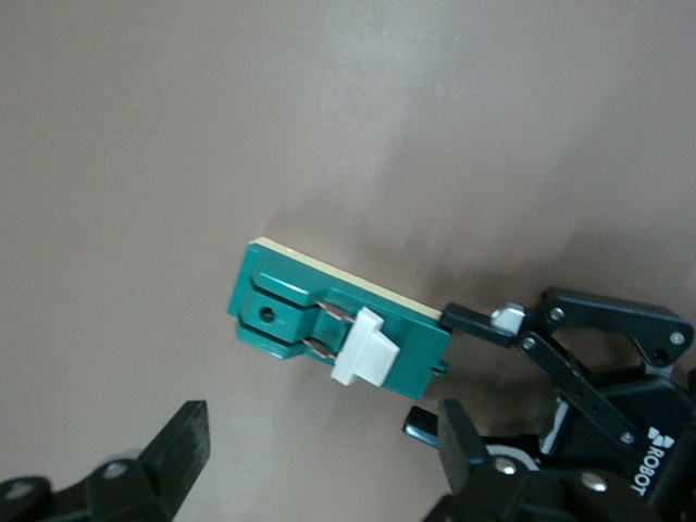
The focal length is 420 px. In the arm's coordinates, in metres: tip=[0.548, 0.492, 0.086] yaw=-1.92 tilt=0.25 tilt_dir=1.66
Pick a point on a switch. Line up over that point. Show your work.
Switch: at (338, 322)
Spot straight below the gripper: (348, 364)
Offset right in the image ≈ -0.008 m
Offset up in the image ≈ 0.016 m
Image right, in the arm's axes = (cos(yaw), sin(yaw)) = (cos(-1.92), sin(-1.92)) = (-0.342, -0.940)
Image up, in the arm's axes = (-sin(yaw), cos(yaw)) = (0.940, -0.342)
Move = offset right * image right + offset up * image up = -0.008 * (-0.342, -0.940) + 0.016 * (0.940, -0.342) = (0.018, 0.002) m
Target = tip + move = (0.548, 0.492) + (0.018, 0.002) = (0.566, 0.494) m
Length of the move = sqrt(0.018^2 + 0.002^2) = 0.018 m
Lined up before moving (within 0.02 m)? 0.018 < 0.02, so yes
